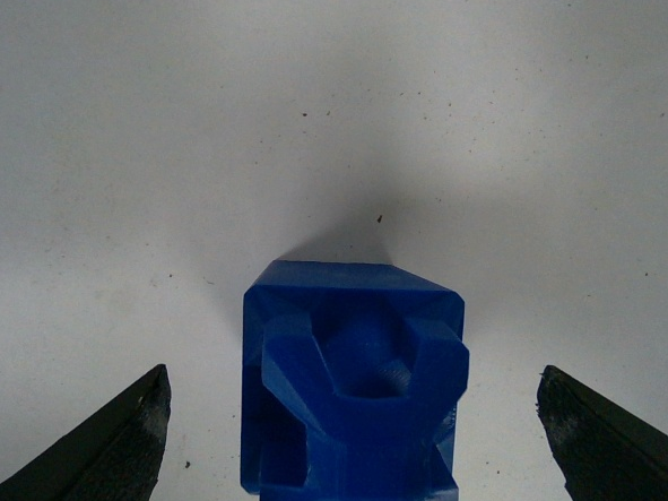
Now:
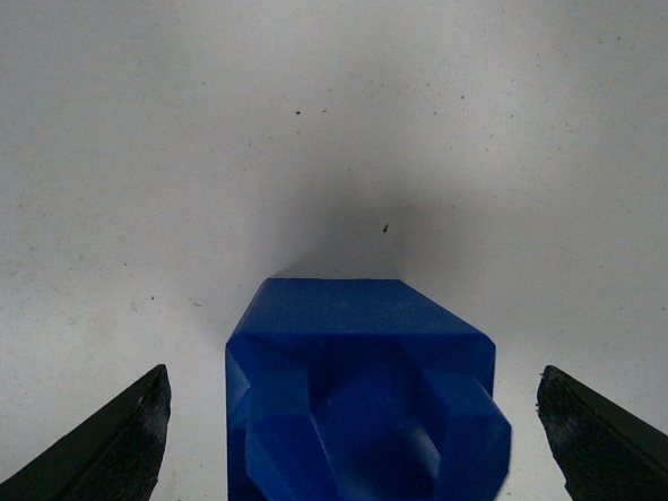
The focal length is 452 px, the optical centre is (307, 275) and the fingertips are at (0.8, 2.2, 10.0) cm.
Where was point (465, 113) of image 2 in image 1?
[451, 119]
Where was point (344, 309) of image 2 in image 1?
[341, 276]
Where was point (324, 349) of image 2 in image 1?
[324, 300]
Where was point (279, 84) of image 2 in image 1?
[289, 89]
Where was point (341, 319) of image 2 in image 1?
[339, 281]
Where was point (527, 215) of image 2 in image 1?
[505, 210]
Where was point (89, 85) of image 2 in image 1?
[121, 86]
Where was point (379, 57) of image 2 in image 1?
[376, 68]
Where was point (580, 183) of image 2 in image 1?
[552, 183]
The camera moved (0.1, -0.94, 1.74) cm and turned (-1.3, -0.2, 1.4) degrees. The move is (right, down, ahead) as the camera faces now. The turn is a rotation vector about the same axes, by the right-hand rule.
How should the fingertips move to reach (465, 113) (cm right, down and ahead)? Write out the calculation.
Same point in image 1: (451, 119)
Lens distortion: small
Without the rotation = (451, 119) rotated by (1.3, 0.2, -1.4) degrees = (450, 104)
Parallax in x = 450 - 465 = -15 px
Pixels from centre = 450 - 307 = 143 px
Depth = (focal length * move right - pixels from centre * move ahead) / parallax = (452 * 0.1 - 143 * 1.74) / (-15) = (45.2 - 248.82) / (-15) = -203.62 / (-15) = 13.6 cm
Right of the camera = (x - centre x) * depth / focal length = (465 - 307) * 13.6 / 452 = 4.8 cm
Down from the camera = (y - centre y) * depth / focal length = (113 - 275) * 13.6 / 452 = -4.9 cm
From the fingertips = (right, down, depth) - fingertips = (4.8, -4.9, 13.6) - (0.8, 2.2, 10.0) = (4.0, -7.1, 3.6) cm
Would closing now pinch that exact spot? no
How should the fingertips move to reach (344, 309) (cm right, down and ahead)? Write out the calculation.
Same point in image 1: (341, 276)
Lens distortion: small
Without the rotation = (341, 276) rotated by (1.3, 0.2, -1.4) degrees = (342, 265)
Parallax in y = 265 - 309 = -44 px
Pixels from centre = 265 - 275 = -10 px
Depth = (focal length * move down - pixels from centre * move ahead) / parallax = (452 * (-0.94) - (-10) * 1.74) / (-44) = (-424.88 - (-17.4)) / (-44) = -407.48 / (-44) = 9.3 cm
Right of the camera = (x - centre x) * depth / focal length = (344 - 307) * 9.3 / 452 = 0.8 cm
Down from the camera = (y - centre y) * depth / focal length = (309 - 275) * 9.3 / 452 = 0.7 cm
From the fingertips = (right, down, depth) - fingertips = (0.8, 0.7, 9.3) - (0.8, 2.2, 10.0) = (0.0, -1.5, -0.7) cm
Would closing now pinch that exact spot? maybe
